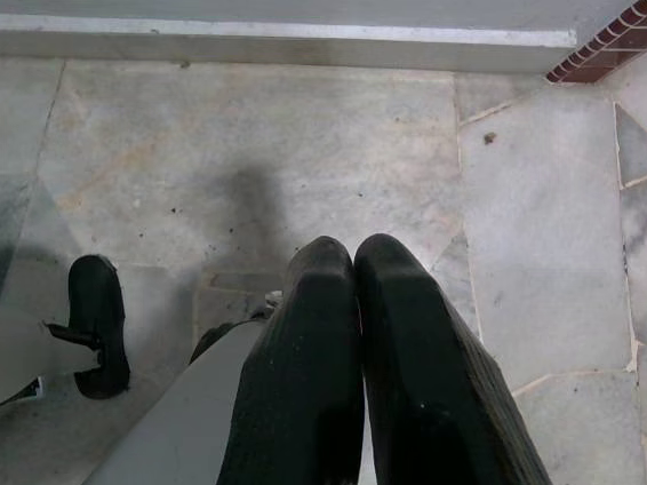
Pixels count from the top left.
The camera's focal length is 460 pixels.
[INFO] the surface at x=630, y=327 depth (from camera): 26 in
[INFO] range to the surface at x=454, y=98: 26 in
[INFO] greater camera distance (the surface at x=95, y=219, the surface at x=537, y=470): the surface at x=95, y=219
